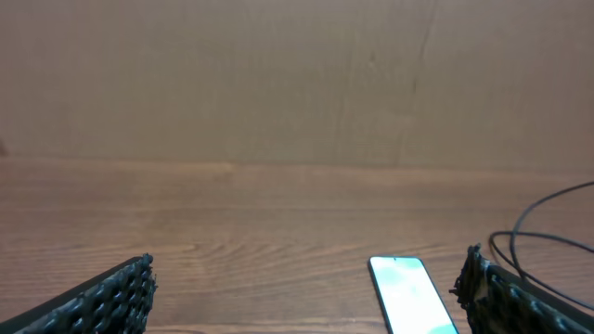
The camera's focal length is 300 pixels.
Operator: In the tool frame, what's the up-or-down component of the offset to the phone near column 413, row 307 from the tool axis? Give it in inches.
Robot: 9.1 inches down
Operator: How far forward until the jaws are level with the phone near column 413, row 307? Give it in inches.
Robot: about 6.9 inches
Operator: Lateral shift needed to align the end effector with the phone near column 413, row 307? Give it in inches.
Robot: 5.4 inches right
